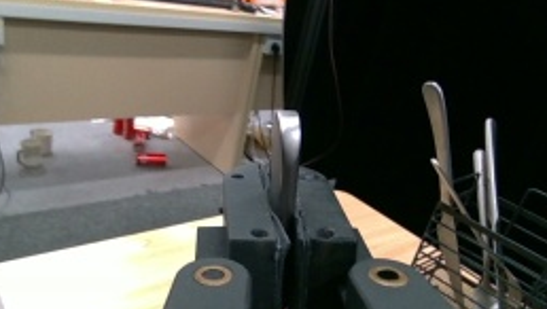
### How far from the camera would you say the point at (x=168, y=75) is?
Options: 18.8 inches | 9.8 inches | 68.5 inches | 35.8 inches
68.5 inches

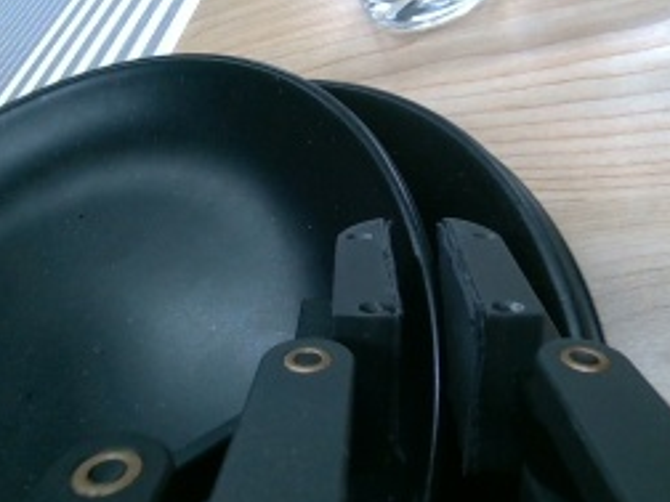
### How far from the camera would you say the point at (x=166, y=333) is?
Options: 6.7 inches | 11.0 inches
6.7 inches

